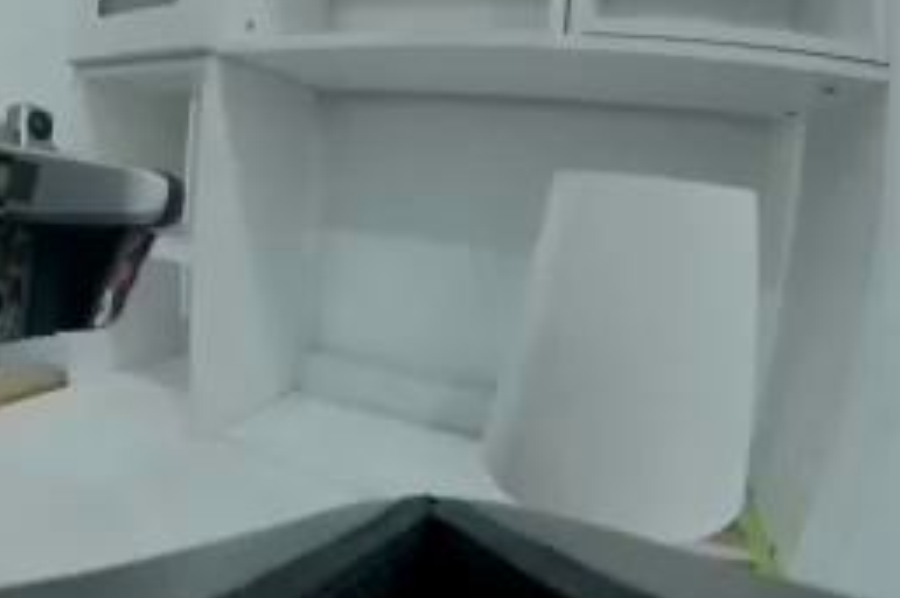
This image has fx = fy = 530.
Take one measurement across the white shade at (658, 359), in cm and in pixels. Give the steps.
True size ≈ 12.2 cm
Edges: (517, 343), (754, 371)
Apparent size = √((754 − 517)² + (371 − 343)²) = 239 px
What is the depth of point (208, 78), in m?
0.588
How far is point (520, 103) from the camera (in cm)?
72.7
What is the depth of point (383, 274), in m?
0.812
